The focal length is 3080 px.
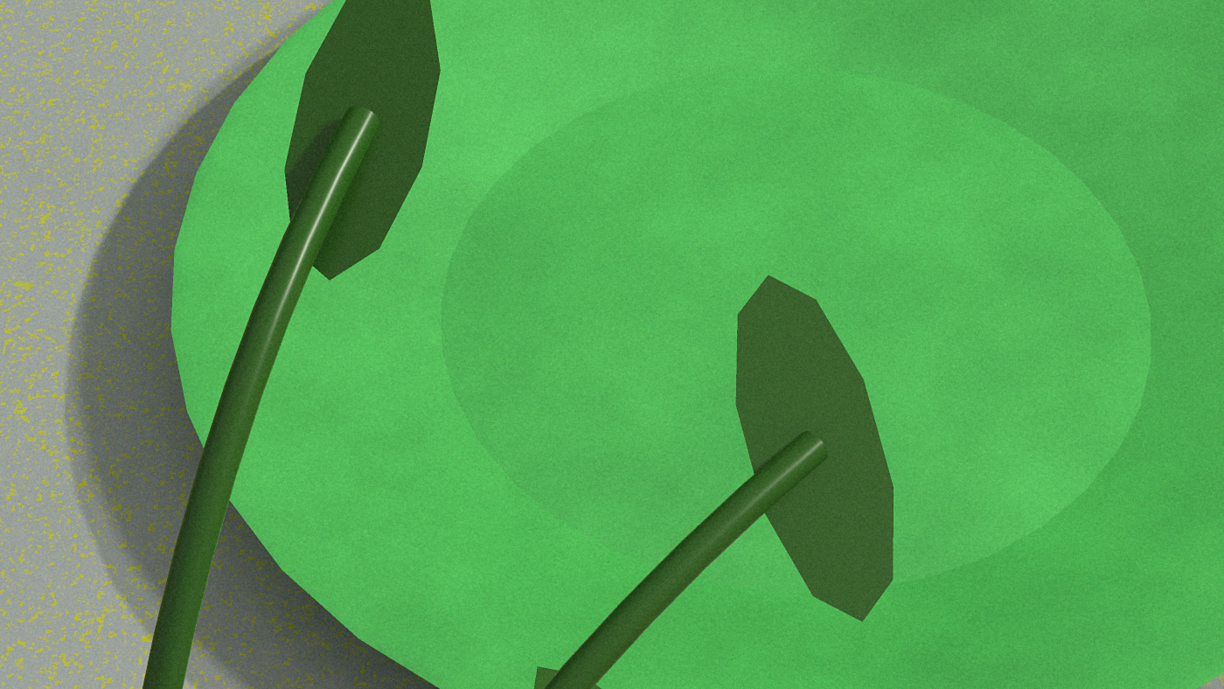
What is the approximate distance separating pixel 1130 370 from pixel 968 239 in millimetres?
50

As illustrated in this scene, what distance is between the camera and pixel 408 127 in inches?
12.82

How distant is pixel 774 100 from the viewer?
71.7cm

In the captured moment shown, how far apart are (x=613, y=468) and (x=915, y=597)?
0.231 feet

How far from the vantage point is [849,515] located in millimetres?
342

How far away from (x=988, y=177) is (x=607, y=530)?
5.26 inches

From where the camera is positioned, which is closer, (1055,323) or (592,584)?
(592,584)

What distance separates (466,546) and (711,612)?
51 mm

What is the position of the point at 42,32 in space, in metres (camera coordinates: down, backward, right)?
(-0.075, -0.740, -0.137)

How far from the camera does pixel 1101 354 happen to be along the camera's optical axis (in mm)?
664

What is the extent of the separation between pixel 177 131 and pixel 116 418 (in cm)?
8.8

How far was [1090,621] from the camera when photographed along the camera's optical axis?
0.605m

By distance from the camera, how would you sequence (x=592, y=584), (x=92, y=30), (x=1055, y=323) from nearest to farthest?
(x=592, y=584) < (x=1055, y=323) < (x=92, y=30)

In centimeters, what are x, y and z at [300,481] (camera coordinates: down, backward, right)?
(2.8, -62.5, -6.3)

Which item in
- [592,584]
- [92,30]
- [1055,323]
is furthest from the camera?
[92,30]

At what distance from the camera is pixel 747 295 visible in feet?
2.218

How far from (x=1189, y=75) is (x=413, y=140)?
1.358ft

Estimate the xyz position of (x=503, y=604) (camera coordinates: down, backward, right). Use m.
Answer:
(0.051, -0.609, -0.022)

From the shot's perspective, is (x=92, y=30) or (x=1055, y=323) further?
(x=92, y=30)

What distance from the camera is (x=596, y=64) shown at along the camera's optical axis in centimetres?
72.2

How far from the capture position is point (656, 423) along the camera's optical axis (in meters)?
0.652

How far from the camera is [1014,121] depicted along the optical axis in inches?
28.01
